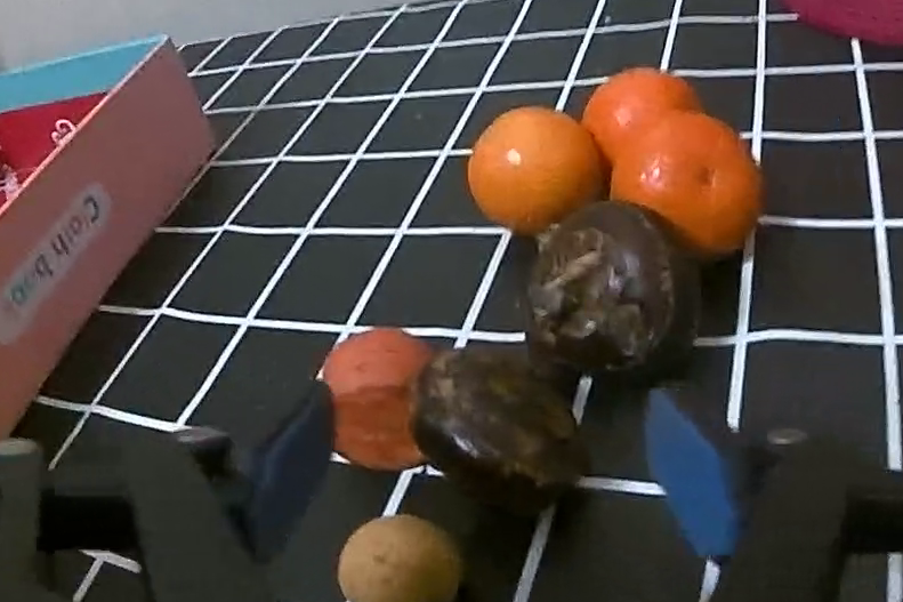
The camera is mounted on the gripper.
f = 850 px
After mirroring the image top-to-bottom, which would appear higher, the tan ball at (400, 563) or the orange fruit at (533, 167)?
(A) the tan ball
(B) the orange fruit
A
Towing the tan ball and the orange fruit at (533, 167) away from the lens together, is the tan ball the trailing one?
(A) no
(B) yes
B
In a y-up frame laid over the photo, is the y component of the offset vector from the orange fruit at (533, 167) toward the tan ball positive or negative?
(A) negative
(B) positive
A
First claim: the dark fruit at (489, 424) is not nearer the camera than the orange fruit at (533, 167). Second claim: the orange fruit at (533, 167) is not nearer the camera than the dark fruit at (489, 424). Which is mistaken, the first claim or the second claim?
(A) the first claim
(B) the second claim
A
